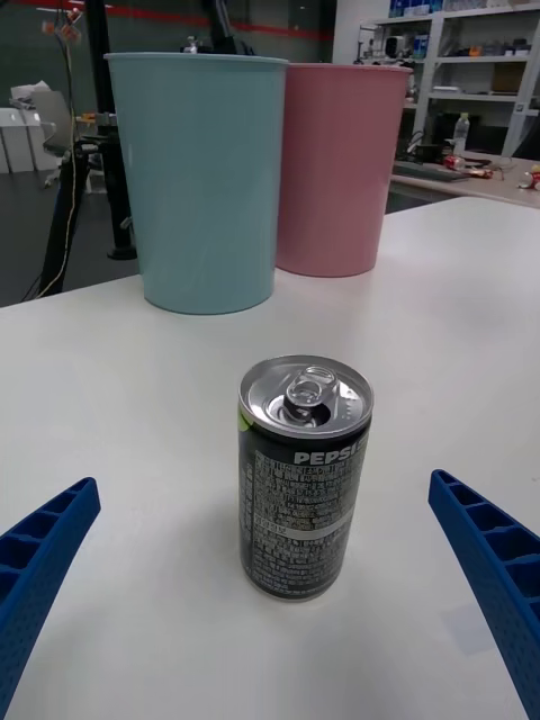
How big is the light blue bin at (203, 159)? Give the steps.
Physical size ≈ 22.0 cm
Opposite edges: (182, 311), (197, 55)
Apparent size = sqrt((197 - 182)^2 + (311 - 55)^2) = 256 px
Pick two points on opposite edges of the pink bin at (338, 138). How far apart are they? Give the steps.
Physical size ≈ 21.8 cm
Opposite edges: (334, 276), (349, 67)
Apparent size = sqrt((349 - 334)^2 + (276 - 67)^2) = 210 px
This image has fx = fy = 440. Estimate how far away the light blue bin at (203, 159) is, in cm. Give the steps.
Depth = focal length * physical size / apparent size = 440 * 22.0 / 256 = 37.8 cm
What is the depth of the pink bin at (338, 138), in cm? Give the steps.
Depth = focal length * physical size / apparent size = 440 * 21.8 / 210 = 45.7 cm
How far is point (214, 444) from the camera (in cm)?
29.3
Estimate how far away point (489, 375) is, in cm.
37.1
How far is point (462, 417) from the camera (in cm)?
32.3
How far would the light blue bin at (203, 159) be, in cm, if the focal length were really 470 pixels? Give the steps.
Depth = focal length * physical size / apparent size = 470 * 22.0 / 256 = 40.4 cm
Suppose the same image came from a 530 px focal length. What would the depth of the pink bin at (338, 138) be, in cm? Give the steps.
Depth = focal length * physical size / apparent size = 530 * 21.8 / 210 = 55.0 cm
